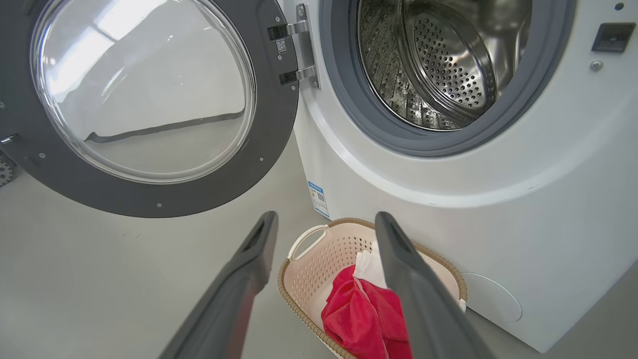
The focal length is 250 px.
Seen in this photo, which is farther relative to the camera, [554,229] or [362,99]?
[362,99]

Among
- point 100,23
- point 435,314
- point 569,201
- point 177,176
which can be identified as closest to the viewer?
point 435,314

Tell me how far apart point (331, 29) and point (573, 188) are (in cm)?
41.1

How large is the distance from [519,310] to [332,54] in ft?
1.78

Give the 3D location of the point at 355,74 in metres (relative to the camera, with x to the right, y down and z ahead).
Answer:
(0.074, -0.254, 0.487)

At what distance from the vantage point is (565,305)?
0.32 metres

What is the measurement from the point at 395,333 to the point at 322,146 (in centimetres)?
40.8

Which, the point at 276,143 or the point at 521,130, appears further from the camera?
the point at 276,143

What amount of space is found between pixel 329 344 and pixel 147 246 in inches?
31.39

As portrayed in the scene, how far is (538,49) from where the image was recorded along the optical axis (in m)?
0.23

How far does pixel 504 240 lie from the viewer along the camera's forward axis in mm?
345

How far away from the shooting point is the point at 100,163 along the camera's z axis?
0.39 meters

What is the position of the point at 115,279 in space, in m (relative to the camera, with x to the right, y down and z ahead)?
(-0.640, 0.249, 0.750)

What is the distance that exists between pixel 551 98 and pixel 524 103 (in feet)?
0.08

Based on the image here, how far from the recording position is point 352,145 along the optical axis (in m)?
0.52

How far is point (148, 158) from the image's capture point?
0.42m

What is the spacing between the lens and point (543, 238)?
30.2 centimetres

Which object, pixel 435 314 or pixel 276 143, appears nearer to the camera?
pixel 435 314

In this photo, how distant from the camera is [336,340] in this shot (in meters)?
0.39

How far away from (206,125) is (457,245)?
0.50m

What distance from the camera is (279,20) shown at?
0.42m

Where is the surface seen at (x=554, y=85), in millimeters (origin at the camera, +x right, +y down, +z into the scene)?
(240, -117, 236)

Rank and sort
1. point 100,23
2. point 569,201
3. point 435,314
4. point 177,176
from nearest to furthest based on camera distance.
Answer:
point 435,314 → point 569,201 → point 100,23 → point 177,176
